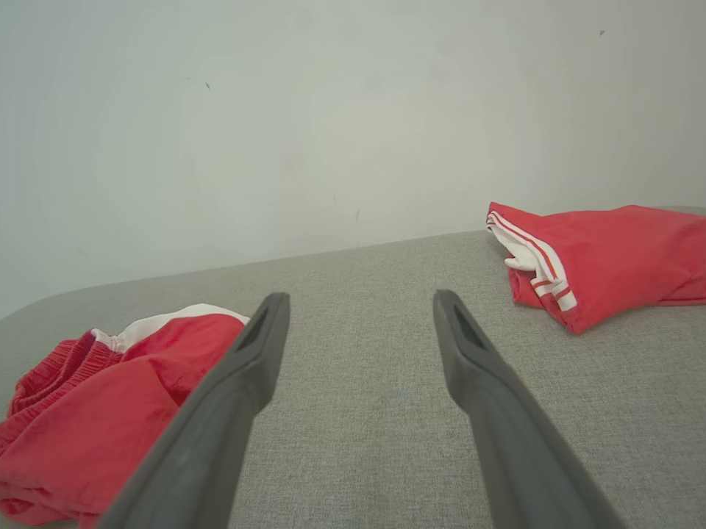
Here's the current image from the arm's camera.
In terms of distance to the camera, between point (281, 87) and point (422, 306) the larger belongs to point (281, 87).
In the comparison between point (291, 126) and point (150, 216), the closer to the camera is point (291, 126).
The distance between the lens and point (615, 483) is 16 centimetres.
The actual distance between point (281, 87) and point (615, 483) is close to 62 centimetres.
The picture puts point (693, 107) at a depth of 50 centimetres.
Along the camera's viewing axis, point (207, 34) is 57 centimetres out.
